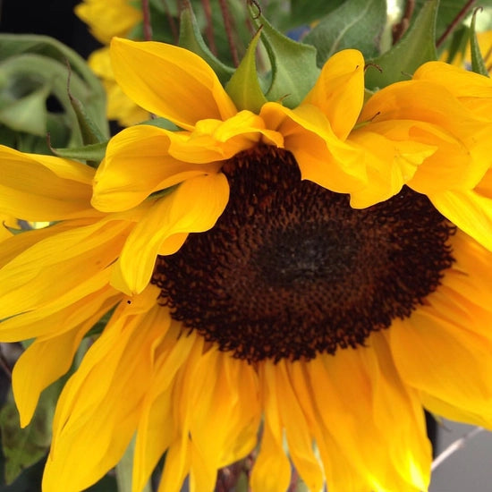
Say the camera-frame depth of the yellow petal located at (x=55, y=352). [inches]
About 15.6 in.

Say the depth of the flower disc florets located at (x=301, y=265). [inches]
About 16.8 in.

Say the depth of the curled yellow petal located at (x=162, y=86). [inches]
About 13.4 in.

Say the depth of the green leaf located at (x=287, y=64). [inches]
About 13.6 in.

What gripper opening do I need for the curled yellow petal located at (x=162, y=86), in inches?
About 0.8 in.

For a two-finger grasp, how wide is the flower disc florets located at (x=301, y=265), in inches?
Just about 3.0 in.

